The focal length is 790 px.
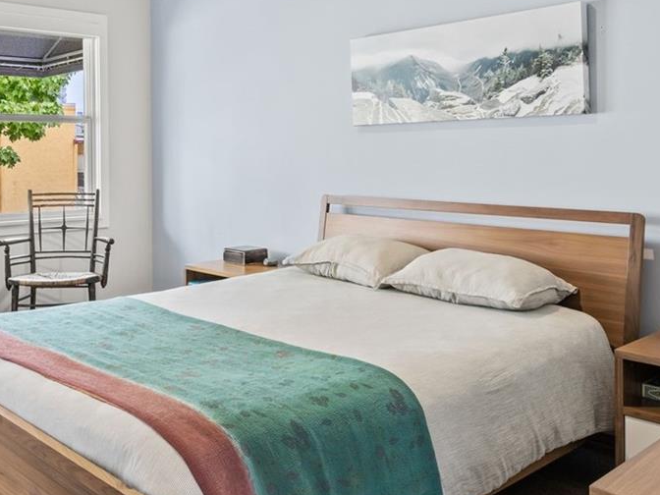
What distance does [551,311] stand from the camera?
10.4 ft

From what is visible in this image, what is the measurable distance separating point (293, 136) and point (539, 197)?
1566 millimetres

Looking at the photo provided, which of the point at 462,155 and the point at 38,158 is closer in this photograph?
the point at 462,155

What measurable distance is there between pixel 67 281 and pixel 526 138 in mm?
2639

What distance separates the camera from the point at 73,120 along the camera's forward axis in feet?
17.1

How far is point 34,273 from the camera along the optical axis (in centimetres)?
481

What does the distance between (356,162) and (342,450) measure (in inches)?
95.5

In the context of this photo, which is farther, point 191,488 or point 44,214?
point 44,214

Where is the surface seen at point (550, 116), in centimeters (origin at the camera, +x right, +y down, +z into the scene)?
(92, -57, 346)

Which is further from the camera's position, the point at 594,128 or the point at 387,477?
the point at 594,128

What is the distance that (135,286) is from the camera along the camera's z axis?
5577mm

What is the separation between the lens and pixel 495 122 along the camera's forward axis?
3.67m

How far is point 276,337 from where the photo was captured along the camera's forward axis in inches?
108

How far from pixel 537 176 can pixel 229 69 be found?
7.19 feet

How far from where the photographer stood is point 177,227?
17.8 ft

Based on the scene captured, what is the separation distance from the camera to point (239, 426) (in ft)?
6.24

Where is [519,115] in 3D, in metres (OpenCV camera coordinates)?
(0.81, -0.59, 3.53)

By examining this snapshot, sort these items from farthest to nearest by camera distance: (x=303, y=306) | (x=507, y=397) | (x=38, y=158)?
(x=38, y=158) > (x=303, y=306) > (x=507, y=397)

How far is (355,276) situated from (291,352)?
1.16 meters

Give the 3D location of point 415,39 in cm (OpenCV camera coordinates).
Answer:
(41, -102, 385)

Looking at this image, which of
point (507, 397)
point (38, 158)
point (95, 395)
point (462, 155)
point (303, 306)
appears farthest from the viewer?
point (38, 158)

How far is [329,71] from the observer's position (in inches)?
170

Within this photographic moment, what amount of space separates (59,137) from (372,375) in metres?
3.66
